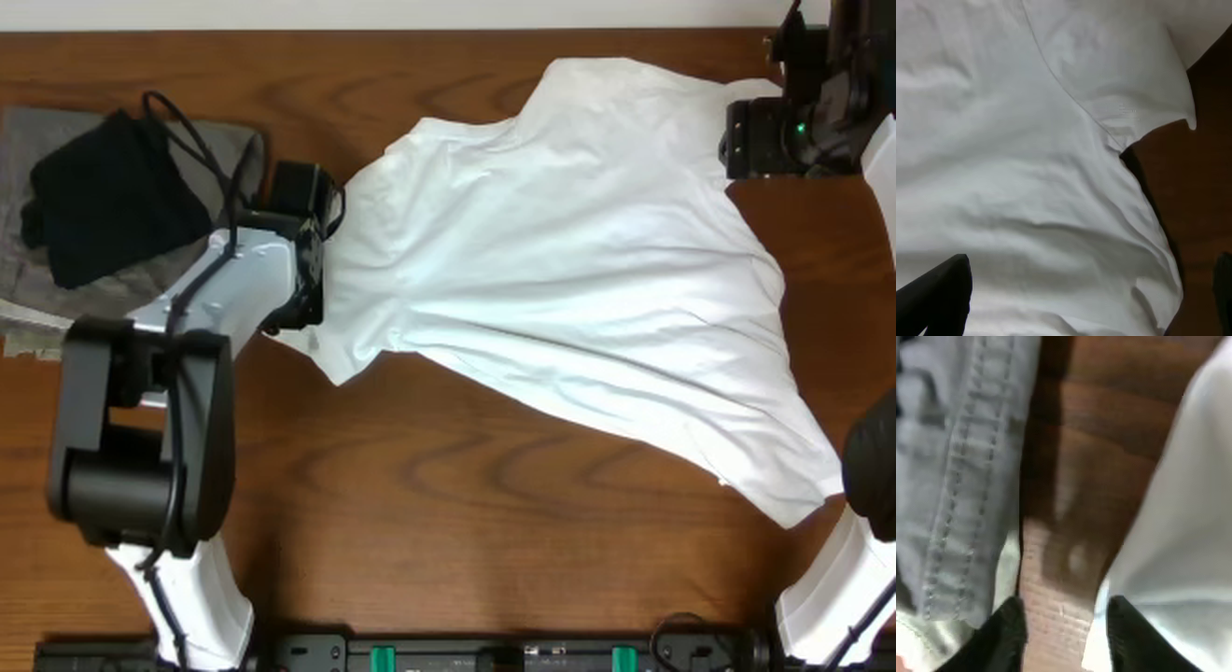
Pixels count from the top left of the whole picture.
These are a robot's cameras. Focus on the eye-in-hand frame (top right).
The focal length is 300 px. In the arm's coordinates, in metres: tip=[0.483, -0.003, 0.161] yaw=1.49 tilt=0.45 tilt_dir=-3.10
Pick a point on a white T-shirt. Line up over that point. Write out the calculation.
White T-shirt: at (971, 177)
Where the gripper would land: (1101, 211)
Offset right in the image: about -0.117 m
Offset up in the image: about 0.028 m
Image right, in the arm's axes = (cos(yaw), sin(yaw)) = (cos(1.49), sin(1.49)) = (0.081, 0.997)
Image up, in the arm's axes = (-sin(yaw), cos(yaw)) = (-0.997, 0.081)
Move = offset right * image right + offset up * image up = -0.117 * (0.081, 0.997) + 0.028 * (-0.997, 0.081) = (-0.037, -0.114) m
New position = tip + move = (0.483, -0.003) + (-0.037, -0.114) = (0.446, -0.117) m
Length of the move = sqrt((-0.037)^2 + (-0.114)^2) = 0.120 m
Lined up to begin with (within 0.02 m)? 0.120 >= 0.02, so no
